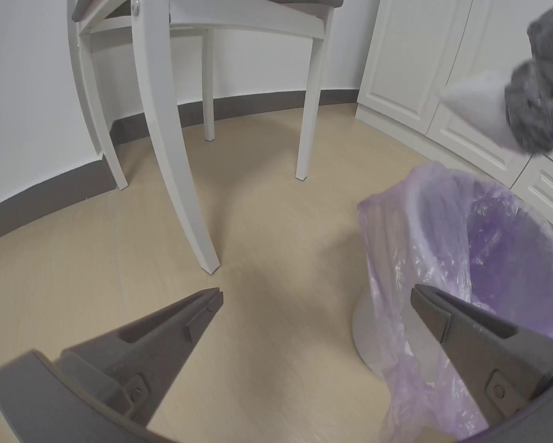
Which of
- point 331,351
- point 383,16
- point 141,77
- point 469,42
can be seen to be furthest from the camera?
point 383,16

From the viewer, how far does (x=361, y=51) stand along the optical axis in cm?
86.2

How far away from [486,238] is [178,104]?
3.055 feet

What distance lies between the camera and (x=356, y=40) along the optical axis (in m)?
0.797

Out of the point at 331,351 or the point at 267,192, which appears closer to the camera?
the point at 331,351

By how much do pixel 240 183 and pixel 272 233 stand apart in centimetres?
18.0

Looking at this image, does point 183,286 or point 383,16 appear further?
point 383,16

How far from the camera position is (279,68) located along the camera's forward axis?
0.763 meters

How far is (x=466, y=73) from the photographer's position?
1.324 feet

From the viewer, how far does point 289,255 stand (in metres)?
0.397

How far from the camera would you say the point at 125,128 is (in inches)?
24.49

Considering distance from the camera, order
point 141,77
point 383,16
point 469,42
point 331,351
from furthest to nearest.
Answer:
point 383,16 > point 469,42 > point 331,351 > point 141,77

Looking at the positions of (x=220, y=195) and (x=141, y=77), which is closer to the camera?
(x=141, y=77)

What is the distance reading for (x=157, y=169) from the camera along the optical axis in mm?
561

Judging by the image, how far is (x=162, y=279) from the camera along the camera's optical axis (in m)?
0.352

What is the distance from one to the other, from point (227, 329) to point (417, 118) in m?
0.933

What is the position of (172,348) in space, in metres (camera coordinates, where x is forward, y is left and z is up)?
(0.066, 0.038, -0.046)

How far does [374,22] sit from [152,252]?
1.442 meters

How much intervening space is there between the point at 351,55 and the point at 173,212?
1.165 meters

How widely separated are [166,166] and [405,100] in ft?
2.961

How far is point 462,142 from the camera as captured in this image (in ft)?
1.744

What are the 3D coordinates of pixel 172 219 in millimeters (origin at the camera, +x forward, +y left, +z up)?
(442, 230, -1)

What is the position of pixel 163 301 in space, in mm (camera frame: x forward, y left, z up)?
(326, 191, -137)
